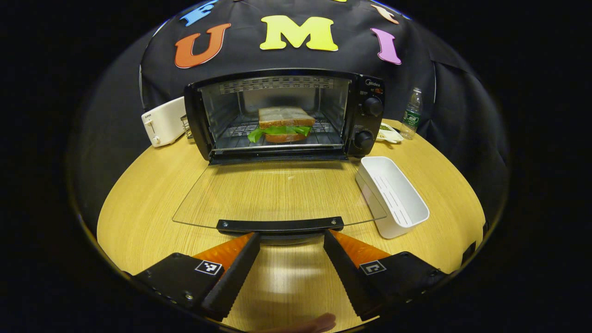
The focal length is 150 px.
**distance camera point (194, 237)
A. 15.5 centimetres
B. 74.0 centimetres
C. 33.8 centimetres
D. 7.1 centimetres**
A

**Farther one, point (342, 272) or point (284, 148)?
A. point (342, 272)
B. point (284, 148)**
B

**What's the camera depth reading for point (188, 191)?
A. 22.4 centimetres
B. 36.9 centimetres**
A

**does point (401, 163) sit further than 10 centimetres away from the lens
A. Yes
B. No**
A

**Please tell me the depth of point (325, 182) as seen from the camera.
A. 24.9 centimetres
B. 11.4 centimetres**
A

